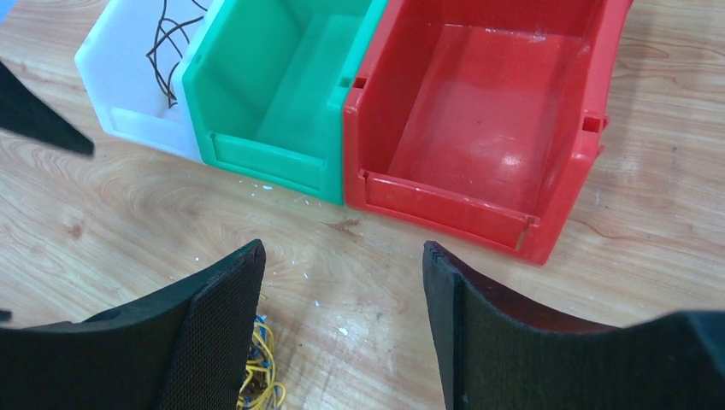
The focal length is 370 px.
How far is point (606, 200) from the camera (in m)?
0.219
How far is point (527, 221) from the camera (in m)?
0.185
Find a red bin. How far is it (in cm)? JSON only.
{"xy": [476, 120], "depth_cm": 25.6}
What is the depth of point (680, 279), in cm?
19.6
